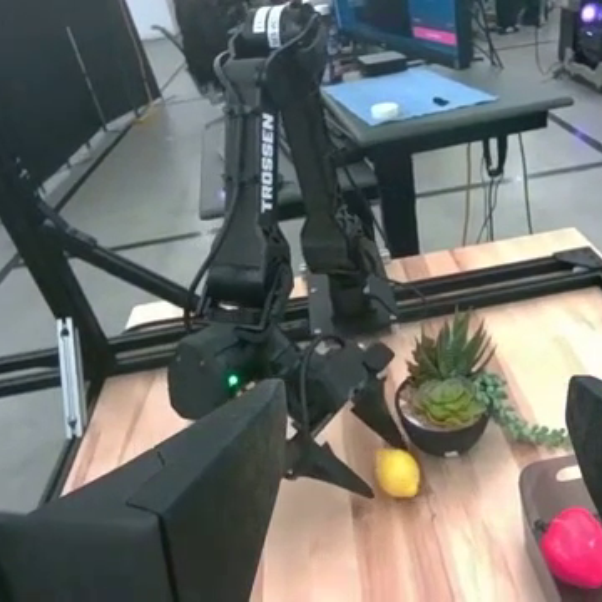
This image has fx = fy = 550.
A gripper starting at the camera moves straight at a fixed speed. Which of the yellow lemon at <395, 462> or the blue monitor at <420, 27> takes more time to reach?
the blue monitor
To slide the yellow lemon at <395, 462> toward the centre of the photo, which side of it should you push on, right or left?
right
